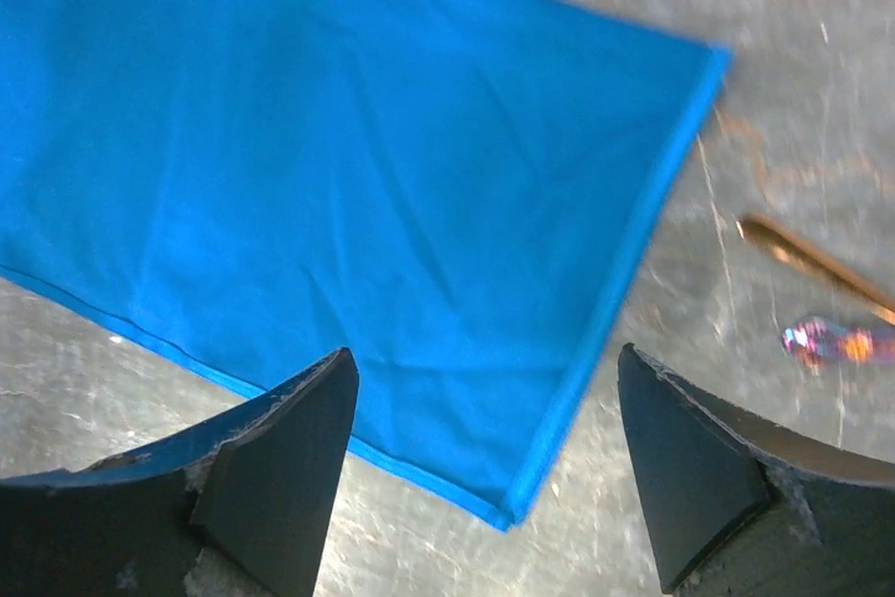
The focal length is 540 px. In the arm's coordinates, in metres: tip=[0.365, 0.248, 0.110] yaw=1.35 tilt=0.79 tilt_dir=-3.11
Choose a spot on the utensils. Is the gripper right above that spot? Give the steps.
Utensils: at (838, 341)
Spot straight below the gripper: (541, 310)
Gap right in the picture ~ 0.123 m
Gap up in the picture ~ -0.007 m
Picture right, in the arm's axes = (cos(yaw), sin(yaw)) = (cos(1.35), sin(1.35)) = (0.219, 0.976)
Picture up, in the arm's axes = (-sin(yaw), cos(yaw)) = (-0.976, 0.219)
Move = gap right * picture right + gap up * picture up = 0.123 * (0.219, 0.976) + (-0.007) * (-0.976, 0.219) = (0.034, 0.119) m
Target = tip + move = (0.365, 0.248) + (0.034, 0.119) = (0.399, 0.367) m
Length of the move = sqrt(0.034**2 + 0.119**2) = 0.124 m
Lined up (within 0.02 m)? 0.124 >= 0.02, so no
